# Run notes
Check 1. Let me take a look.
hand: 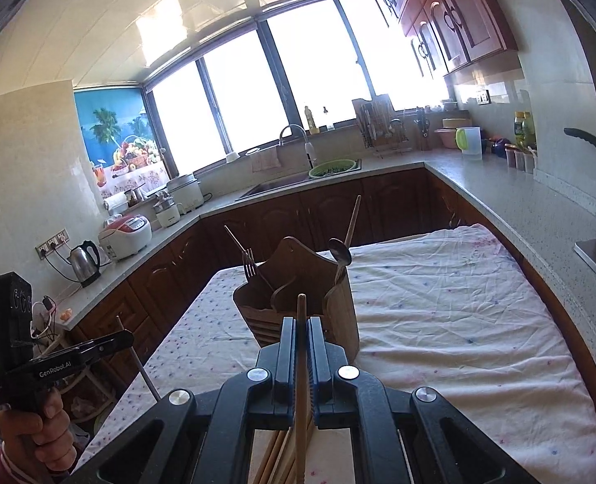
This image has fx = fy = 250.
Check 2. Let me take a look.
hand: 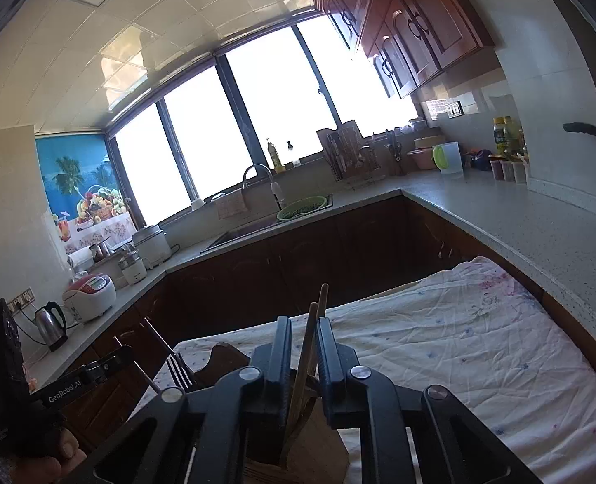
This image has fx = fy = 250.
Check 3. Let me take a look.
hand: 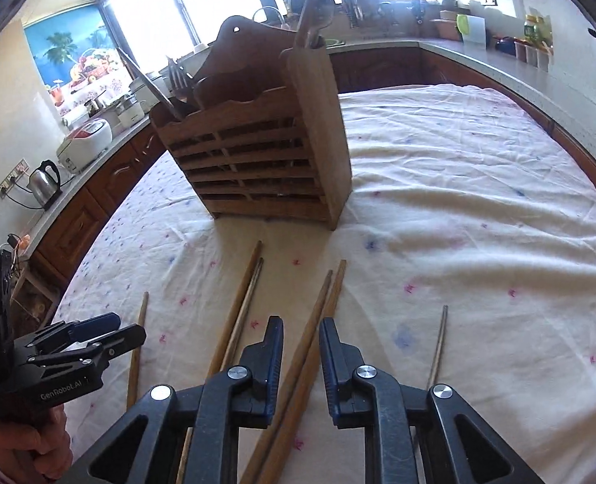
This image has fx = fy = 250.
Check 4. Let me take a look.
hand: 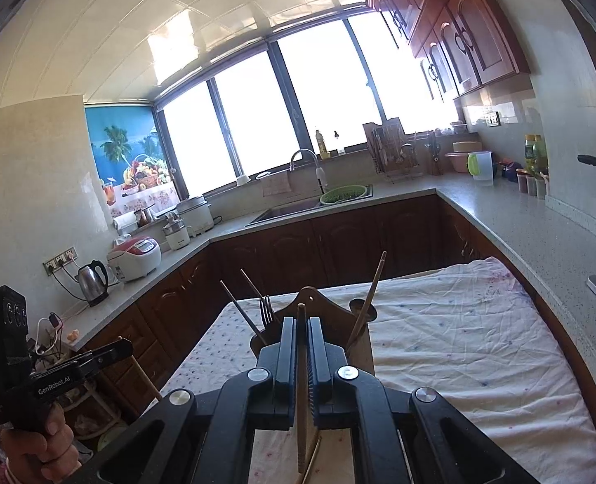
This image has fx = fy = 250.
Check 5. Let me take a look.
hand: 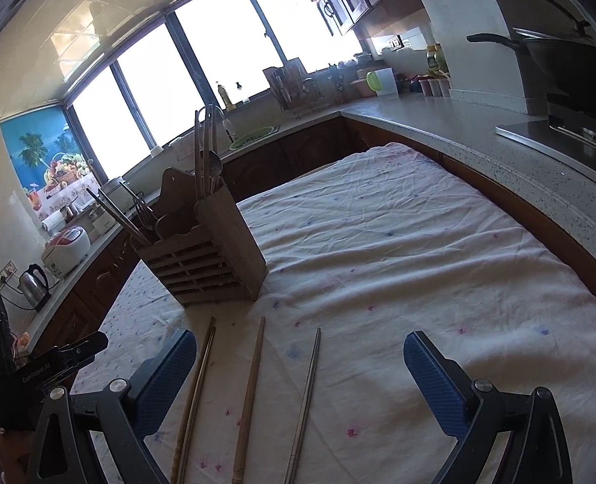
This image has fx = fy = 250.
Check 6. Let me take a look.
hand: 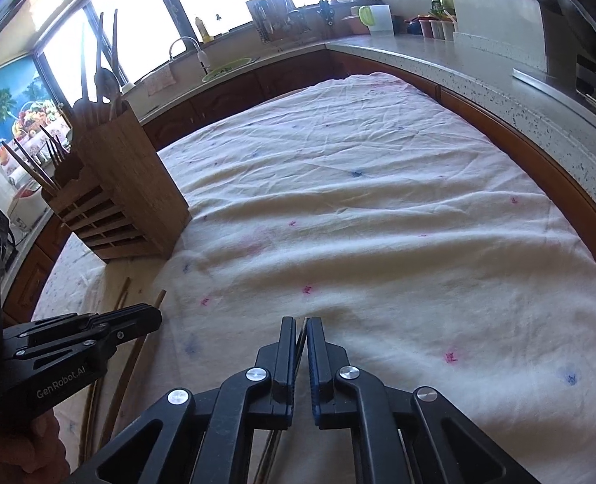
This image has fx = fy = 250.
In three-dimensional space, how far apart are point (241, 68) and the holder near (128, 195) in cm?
around 115.1 centimetres
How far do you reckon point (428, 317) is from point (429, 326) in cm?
around 0.5 centimetres
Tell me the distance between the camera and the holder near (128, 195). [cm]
around 17.6 centimetres
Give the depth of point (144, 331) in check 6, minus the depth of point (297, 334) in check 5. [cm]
-9.4 centimetres
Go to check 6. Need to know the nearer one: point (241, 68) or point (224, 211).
point (224, 211)
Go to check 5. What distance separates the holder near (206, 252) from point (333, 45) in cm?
around 205.3 centimetres
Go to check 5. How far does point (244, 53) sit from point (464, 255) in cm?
around 211.9 centimetres
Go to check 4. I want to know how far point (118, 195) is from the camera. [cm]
around 166.9 centimetres
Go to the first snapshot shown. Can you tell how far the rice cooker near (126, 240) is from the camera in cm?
around 116.2 centimetres
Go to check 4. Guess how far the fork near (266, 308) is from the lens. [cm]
around 36.1 centimetres
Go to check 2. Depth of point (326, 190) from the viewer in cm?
around 170.7 centimetres
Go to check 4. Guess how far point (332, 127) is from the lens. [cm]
around 188.3 centimetres
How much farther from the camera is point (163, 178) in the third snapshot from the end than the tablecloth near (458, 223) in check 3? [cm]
201.6 centimetres
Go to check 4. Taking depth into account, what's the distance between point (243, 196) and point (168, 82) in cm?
around 148.3 centimetres
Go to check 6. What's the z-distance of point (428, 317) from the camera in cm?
around 11.5 centimetres
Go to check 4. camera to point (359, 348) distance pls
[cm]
around 27.0 centimetres
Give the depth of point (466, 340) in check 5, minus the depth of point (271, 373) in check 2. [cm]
7.9 centimetres
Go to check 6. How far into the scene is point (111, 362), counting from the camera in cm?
around 15.5 centimetres
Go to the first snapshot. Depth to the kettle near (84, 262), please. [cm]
around 105.8 centimetres
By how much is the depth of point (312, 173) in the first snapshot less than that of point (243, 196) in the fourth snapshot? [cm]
54.3 centimetres
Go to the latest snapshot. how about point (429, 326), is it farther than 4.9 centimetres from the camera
yes
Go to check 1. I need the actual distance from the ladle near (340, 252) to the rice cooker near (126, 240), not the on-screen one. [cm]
around 132.5 centimetres
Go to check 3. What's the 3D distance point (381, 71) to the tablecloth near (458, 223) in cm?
around 115.6 centimetres
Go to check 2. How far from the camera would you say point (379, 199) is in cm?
around 116.8 centimetres
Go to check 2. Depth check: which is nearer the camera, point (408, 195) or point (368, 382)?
point (368, 382)
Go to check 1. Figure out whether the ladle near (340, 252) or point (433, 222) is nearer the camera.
the ladle near (340, 252)
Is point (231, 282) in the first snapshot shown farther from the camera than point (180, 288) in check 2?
no
